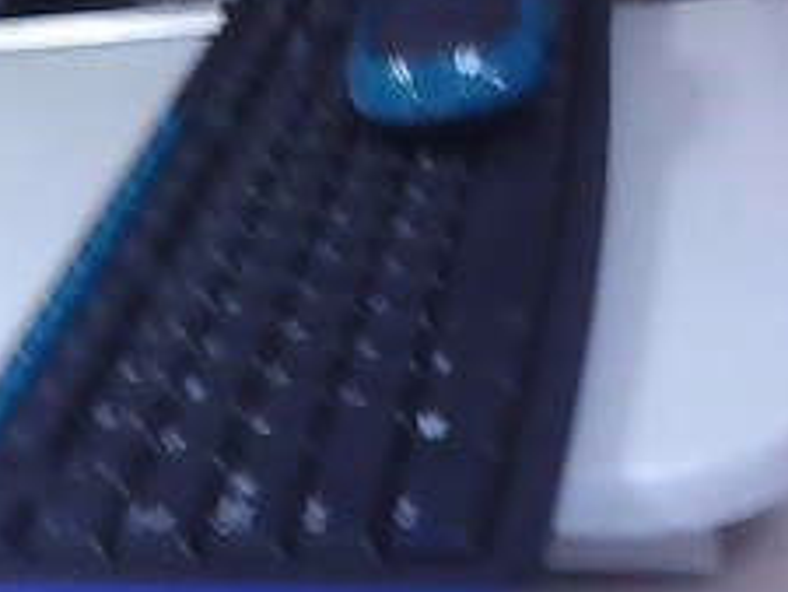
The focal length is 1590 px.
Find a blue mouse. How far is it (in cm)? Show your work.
Pixel: (453, 43)
Opposite edges: (351, 42), (548, 42)
Apparent span = 548 - 351 = 197 px
True span ≈ 5.4 cm
Depth = focal length * true span / apparent span = 1590 * 5.4 / 197 = 43.6 cm
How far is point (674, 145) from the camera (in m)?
0.47
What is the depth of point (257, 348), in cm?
37.4
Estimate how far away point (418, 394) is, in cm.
35.1
